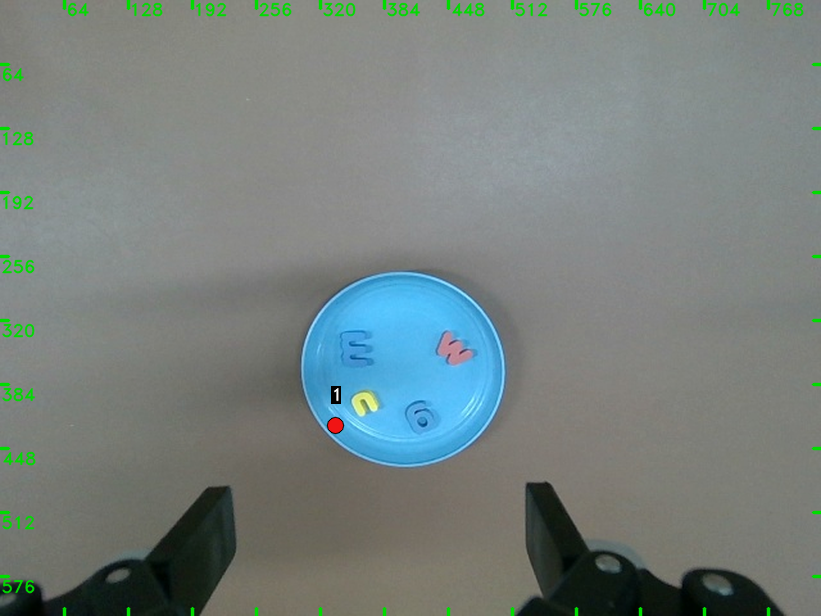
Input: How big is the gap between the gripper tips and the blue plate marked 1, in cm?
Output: 35 centimeters
